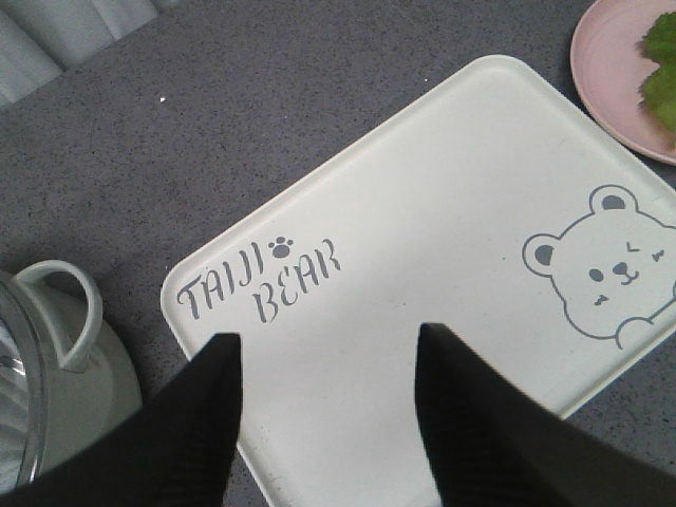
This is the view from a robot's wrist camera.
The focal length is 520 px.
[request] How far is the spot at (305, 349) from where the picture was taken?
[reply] 40.7 cm
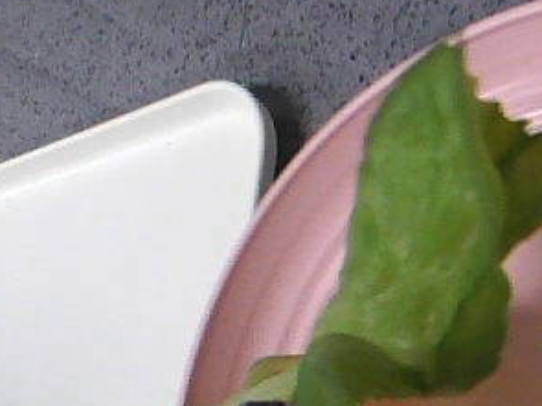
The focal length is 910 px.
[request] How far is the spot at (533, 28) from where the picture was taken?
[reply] 21.6 cm
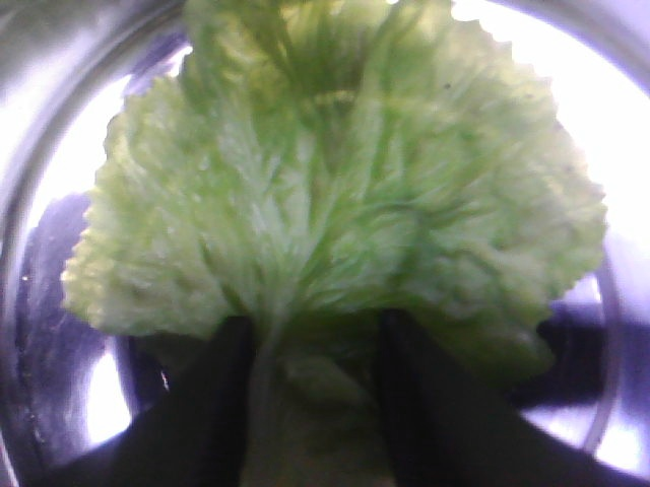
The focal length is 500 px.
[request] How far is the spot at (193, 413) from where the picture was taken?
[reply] 7.8 cm
